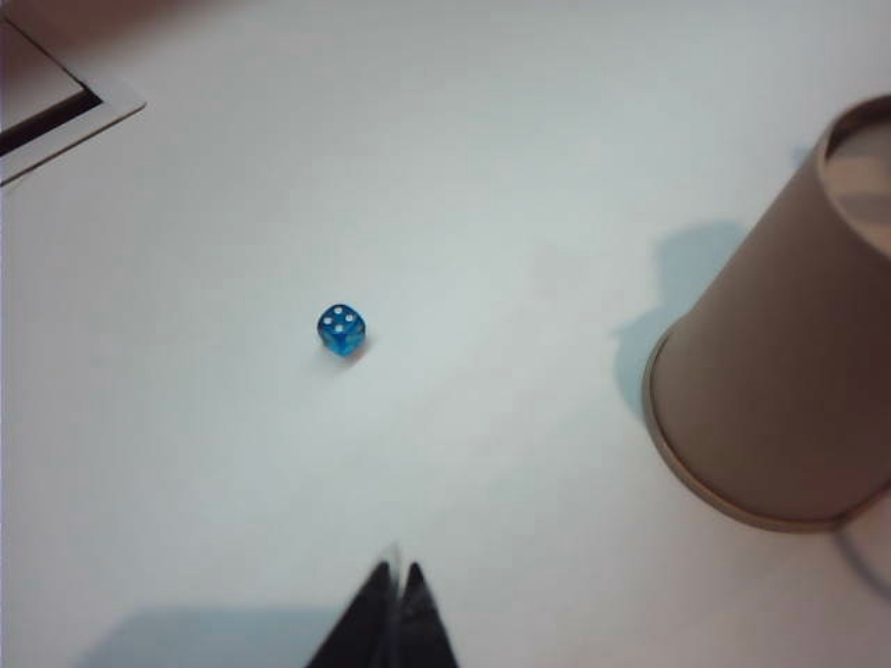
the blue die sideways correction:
left by 2.8 centimetres
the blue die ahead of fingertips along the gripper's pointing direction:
11.1 centimetres
